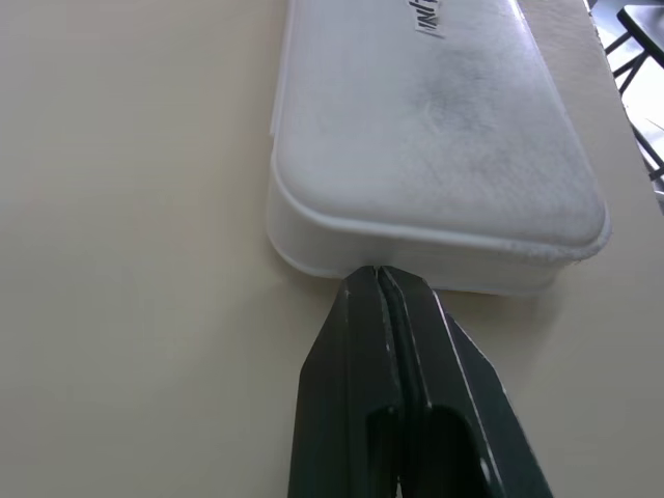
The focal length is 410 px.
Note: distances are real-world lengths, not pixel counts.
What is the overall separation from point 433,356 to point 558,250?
0.162ft

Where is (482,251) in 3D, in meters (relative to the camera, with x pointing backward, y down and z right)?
(-0.089, 0.000, 0.033)

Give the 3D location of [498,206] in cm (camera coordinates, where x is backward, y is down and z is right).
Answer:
(-9.1, -1.0, 3.7)

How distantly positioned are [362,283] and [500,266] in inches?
1.47

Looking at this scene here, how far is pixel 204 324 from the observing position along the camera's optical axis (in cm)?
9.4

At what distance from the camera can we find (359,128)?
9.5 centimetres

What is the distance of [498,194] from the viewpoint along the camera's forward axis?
92mm

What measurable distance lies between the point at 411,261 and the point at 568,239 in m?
0.036

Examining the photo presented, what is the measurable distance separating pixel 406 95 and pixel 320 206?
0.138ft

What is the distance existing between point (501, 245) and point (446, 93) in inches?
1.77

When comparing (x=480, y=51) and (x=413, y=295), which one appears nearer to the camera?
(x=413, y=295)

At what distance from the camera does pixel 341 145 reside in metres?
0.092

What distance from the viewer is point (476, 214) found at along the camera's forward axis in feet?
0.291

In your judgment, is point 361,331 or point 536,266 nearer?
point 361,331

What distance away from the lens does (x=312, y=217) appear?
8.5 cm

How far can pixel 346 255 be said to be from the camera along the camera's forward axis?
9.2 centimetres

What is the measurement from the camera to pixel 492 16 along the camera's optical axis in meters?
0.133

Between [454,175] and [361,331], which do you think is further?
[454,175]

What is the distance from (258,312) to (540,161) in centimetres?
7.9

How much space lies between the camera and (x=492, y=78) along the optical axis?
0.115 m

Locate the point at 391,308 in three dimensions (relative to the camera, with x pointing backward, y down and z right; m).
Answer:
(-0.071, 0.010, 0.010)
